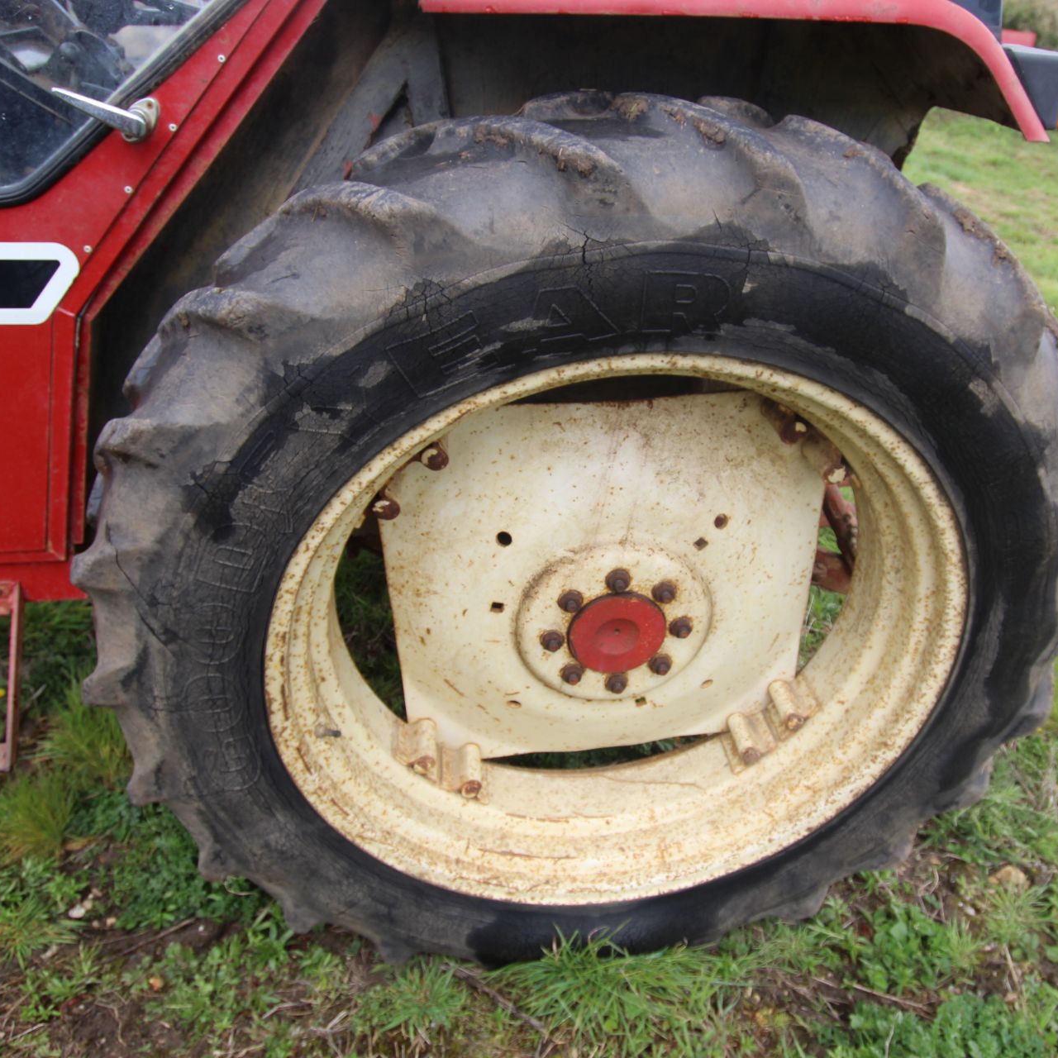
| the red hub cap located at column 617, row 633 → the cream wheel rim located at column 650, row 792 length (feet) | 1.0 |
| closer to viewer the red hub cap vs the point at column 978, row 825 | red hub cap |
| the point at column 174, row 523 camera depth (feet) | 4.7 |
| deeper object, the point at column 696, row 314 vs the point at column 958, row 651 | point at column 958, row 651 |
| depth to the cream wheel rim (feet) | 6.5 |
